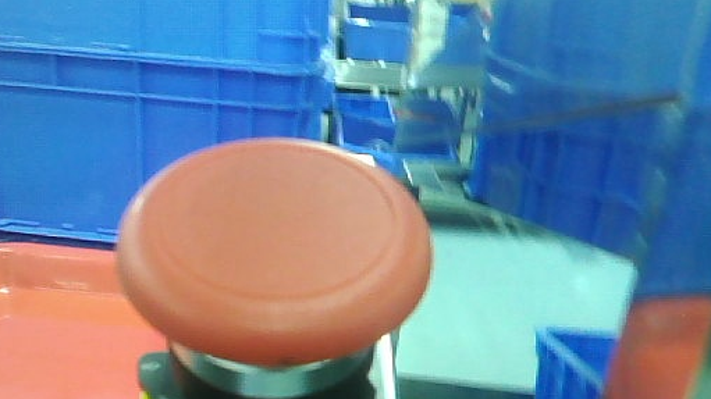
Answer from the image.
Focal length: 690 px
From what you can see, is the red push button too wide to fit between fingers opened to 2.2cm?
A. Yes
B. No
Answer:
A
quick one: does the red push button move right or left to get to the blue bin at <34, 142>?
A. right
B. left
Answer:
B
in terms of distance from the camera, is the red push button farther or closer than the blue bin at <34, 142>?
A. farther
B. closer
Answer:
B
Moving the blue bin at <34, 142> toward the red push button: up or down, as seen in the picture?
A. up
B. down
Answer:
B
